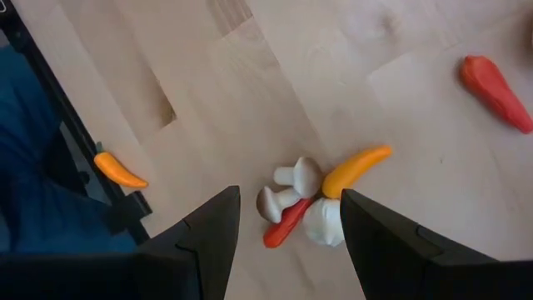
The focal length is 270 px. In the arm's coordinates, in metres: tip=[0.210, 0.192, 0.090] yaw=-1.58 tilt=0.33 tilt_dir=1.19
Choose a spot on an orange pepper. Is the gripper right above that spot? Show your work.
Orange pepper: pixel (354, 169)
Spot straight below the gripper: (322, 147)
Gap right in the image ≈ 0.024 m
Gap up in the image ≈ -0.012 m
Image right, in the arm's axes = (cos(yaw), sin(yaw)) = (cos(-1.58), sin(-1.58)) = (-0.009, -1.000)
Image up, in the arm's axes = (-sin(yaw), cos(yaw)) = (1.000, -0.009)
Move = gap right * image right + gap up * image up = 0.024 * (-0.009, -1.000) + (-0.012) * (1.000, -0.009) = (-0.012, -0.024) m
Target = tip + move = (0.210, 0.192) + (-0.012, -0.024) = (0.198, 0.168) m
Distance to move = sqrt((-0.012)^2 + (-0.024)^2) = 0.027 m
Lined up (within 0.02 m)? 0.027 >= 0.02, so no
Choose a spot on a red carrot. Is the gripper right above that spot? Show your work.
Red carrot: pixel (497, 92)
Spot straight below the gripper: (322, 147)
Gap right in the image ≈ 0.100 m
Gap up in the image ≈ 0.041 m
Image right, in the arm's axes = (cos(yaw), sin(yaw)) = (cos(-1.58), sin(-1.58)) = (-0.009, -1.000)
Image up, in the arm's axes = (-sin(yaw), cos(yaw)) = (1.000, -0.009)
Move = gap right * image right + gap up * image up = 0.100 * (-0.009, -1.000) + 0.041 * (1.000, -0.009) = (0.040, -0.100) m
Target = tip + move = (0.210, 0.192) + (0.040, -0.100) = (0.250, 0.092) m
Distance to move = sqrt(0.040^2 + (-0.100)^2) = 0.108 m
Lined up (within 0.02 m)? 0.108 >= 0.02, so no
